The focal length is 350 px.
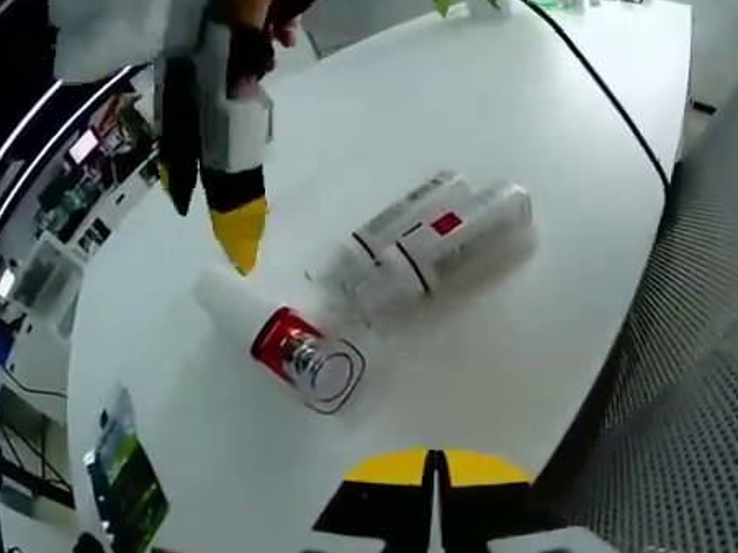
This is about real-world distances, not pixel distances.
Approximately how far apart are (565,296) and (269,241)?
257mm

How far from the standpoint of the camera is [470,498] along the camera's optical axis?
0.072m

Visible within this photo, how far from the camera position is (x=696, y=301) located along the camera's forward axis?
0.370 feet

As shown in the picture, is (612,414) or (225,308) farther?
(225,308)

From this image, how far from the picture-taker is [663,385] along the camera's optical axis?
0.351ft

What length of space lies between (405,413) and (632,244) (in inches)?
6.48

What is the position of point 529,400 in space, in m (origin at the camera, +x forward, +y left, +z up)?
(0.138, -0.072, -0.057)

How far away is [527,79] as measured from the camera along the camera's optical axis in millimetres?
358

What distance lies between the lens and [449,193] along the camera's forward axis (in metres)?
0.211

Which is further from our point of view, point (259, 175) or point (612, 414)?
point (259, 175)

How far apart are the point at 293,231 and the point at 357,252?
0.121 m

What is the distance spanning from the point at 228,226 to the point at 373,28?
10.608 feet

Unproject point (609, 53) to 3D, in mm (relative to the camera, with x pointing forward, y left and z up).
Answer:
(358, -354, 365)

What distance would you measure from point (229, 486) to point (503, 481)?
171 millimetres

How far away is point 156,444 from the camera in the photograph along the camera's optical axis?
218 millimetres

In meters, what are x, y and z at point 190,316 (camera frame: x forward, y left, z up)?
(0.303, 0.175, -0.036)

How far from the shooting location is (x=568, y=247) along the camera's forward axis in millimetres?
180

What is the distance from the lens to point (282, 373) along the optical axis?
0.604 feet

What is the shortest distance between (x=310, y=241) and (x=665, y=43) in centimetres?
72.0

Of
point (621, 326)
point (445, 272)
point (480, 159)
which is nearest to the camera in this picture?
point (621, 326)

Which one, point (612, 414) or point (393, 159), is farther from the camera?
point (393, 159)

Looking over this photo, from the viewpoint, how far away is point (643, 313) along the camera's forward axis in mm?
136

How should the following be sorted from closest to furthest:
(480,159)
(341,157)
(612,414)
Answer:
(612,414), (480,159), (341,157)
